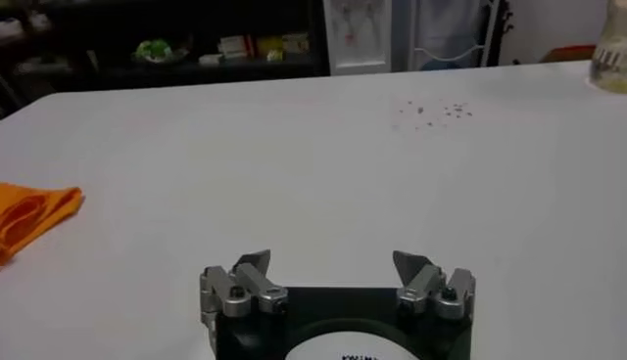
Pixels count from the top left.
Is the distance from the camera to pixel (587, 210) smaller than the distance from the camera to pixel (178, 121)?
yes

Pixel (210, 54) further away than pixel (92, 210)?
yes

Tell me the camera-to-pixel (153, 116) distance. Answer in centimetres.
60.4 cm

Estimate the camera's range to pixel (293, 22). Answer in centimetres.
182.6 cm

